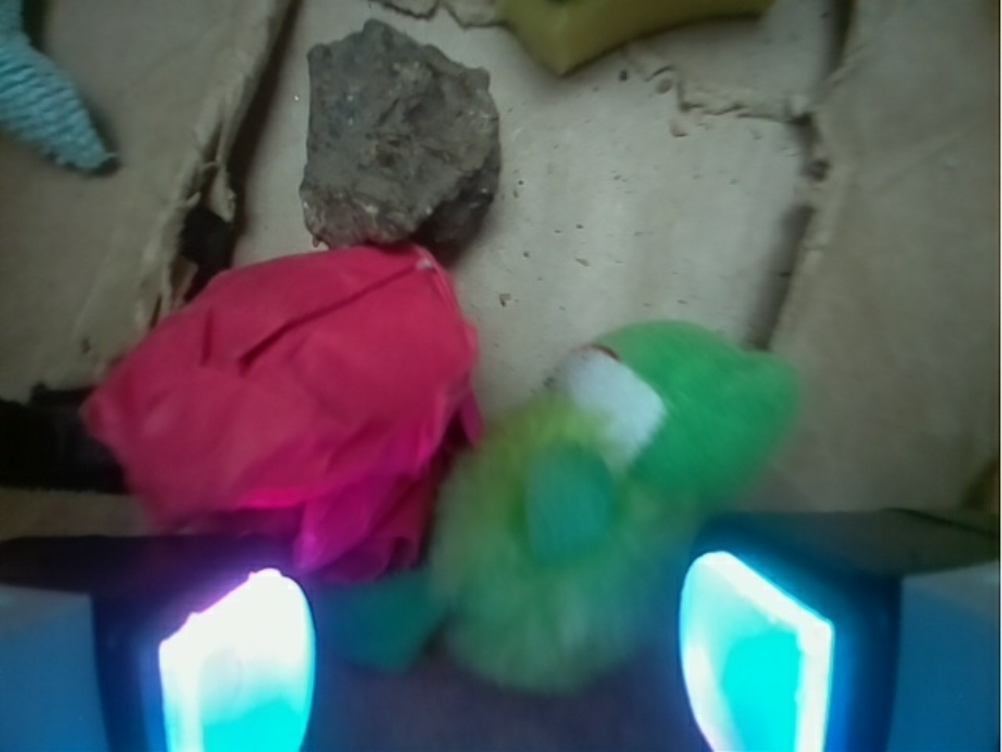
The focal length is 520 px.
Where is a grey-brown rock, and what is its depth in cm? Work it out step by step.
Position in the image: (400, 133)
Endpoints: (307, 133), (498, 133)
Size in the image = 498 - 307 = 191 px
Real size ≈ 3.1 cm
Distance from the camera = focal length · real size / size in the image = 520 · 3.1 / 191 = 8.4 cm
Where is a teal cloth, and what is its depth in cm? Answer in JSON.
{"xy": [47, 94], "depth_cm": 8.5}
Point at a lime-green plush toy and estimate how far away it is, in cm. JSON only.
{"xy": [611, 486], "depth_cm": 7.2}
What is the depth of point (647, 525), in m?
0.07
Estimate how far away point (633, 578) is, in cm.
7.3
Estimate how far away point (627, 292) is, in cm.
10.4
